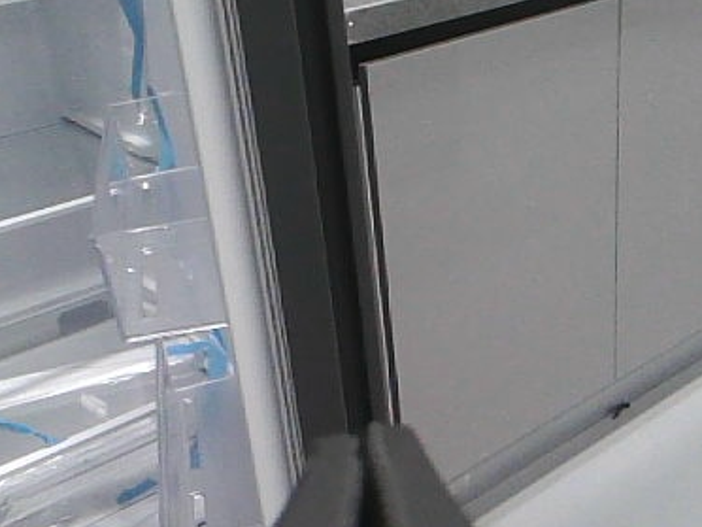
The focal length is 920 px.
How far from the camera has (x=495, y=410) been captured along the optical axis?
1.53 metres

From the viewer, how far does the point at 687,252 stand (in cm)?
179.8

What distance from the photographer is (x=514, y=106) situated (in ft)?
4.54

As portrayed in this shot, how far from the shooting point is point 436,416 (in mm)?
1439

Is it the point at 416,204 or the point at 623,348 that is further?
the point at 623,348

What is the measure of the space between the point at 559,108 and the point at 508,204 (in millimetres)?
178

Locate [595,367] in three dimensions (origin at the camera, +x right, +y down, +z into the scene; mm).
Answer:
(447, 189, 1691)

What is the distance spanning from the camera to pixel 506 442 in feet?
5.16

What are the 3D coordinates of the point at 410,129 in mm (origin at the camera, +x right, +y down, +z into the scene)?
(82, -184, 1262)

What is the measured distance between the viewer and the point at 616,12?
148.7cm

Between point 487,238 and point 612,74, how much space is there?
1.216 feet

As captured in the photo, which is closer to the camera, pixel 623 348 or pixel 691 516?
pixel 691 516

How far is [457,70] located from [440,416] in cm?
53.1

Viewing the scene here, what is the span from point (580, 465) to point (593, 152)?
0.52 meters

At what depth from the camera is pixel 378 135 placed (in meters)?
1.23

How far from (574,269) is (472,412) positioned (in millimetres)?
311

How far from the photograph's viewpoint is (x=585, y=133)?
1519 mm

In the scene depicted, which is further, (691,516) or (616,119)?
(616,119)

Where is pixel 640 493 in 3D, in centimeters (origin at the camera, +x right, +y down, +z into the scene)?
(40.5, 32.1, 130.0)

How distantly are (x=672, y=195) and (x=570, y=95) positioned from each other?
1.243 feet

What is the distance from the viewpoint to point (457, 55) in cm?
128.4
